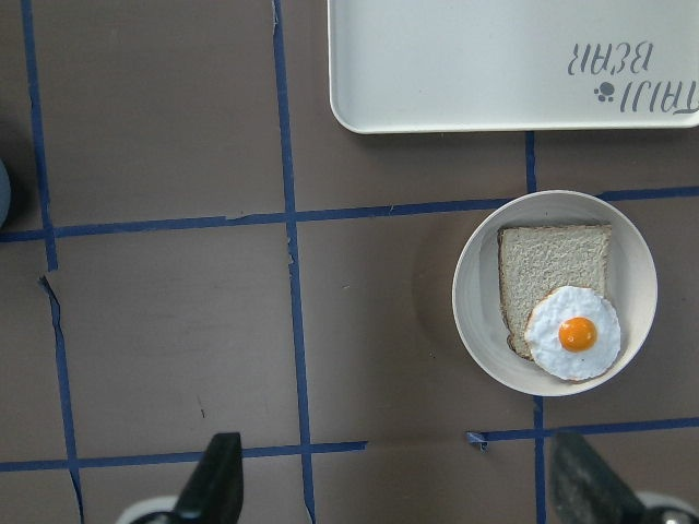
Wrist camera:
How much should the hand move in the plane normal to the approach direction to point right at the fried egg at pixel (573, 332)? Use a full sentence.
Aligning the claw with the fried egg at pixel (573, 332) in the gripper frame takes 19.6 centimetres to the right and 4.4 centimetres down.
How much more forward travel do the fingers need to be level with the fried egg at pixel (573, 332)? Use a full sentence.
The axial distance from the jaws to the fried egg at pixel (573, 332) is 32.0 centimetres.
